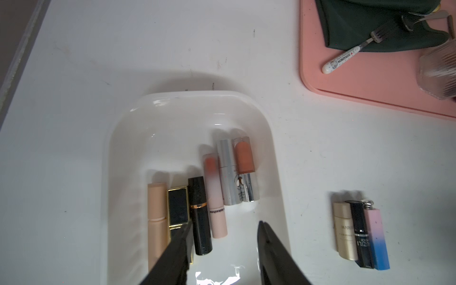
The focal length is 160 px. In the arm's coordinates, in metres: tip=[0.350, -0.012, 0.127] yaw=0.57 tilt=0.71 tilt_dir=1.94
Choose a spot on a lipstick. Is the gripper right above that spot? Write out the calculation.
Lipstick: pixel (197, 190)
Where the gripper would land: (211, 204)
Error right in the picture ≈ -0.017 m
Error up in the picture ≈ 0.014 m
Picture right, in the arm's axes = (cos(yaw), sin(yaw)) = (cos(0.57), sin(0.57)) = (0.842, 0.540)
Picture up, in the arm's axes = (-sin(yaw), cos(yaw)) = (-0.540, 0.842)
Move = error right × picture right + error up × picture up = -0.017 × (0.842, 0.540) + 0.014 × (-0.540, 0.842) = (-0.022, 0.003) m
Goal = tip + move = (0.350, -0.012) + (-0.022, 0.003) = (0.328, -0.009) m
Length of the move = √((-0.022)² + 0.003²) = 0.022 m
Lined up (within 0.02 m)? 0.022 ≥ 0.02, so no
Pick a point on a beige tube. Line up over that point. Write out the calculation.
Beige tube: pixel (157, 208)
Where the gripper would land: (211, 204)
Error right in the picture ≈ -0.059 m
Error up in the picture ≈ -0.003 m
Picture right, in the arm's axes = (cos(yaw), sin(yaw)) = (cos(0.57), sin(0.57)) = (0.842, 0.540)
Picture up, in the arm's axes = (-sin(yaw), cos(yaw)) = (-0.540, 0.842)
Move = error right × picture right + error up × picture up = -0.059 × (0.842, 0.540) + (-0.003) × (-0.540, 0.842) = (-0.048, -0.034) m
Goal = tip + move = (0.350, -0.012) + (-0.048, -0.034) = (0.302, -0.046) m
Length of the move = √((-0.048)² + (-0.034)²) = 0.059 m
Lined up to begin with (within 0.02 m)? 0.059 ≥ 0.02, so no
